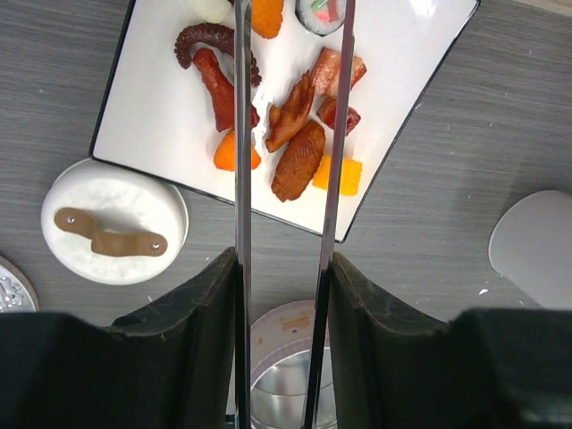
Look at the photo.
What move, in inches along the camera axes (x right, y down, z forward), would bring the gripper's fingertips exactly to the food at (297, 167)? Answer: (0.4, -2.2, 4.9)
What are the camera-frame x, y, z coordinates of the white lid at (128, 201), in inches? The axes are x right, y down, z forward. Answer: (-4.7, -0.4, 10.3)
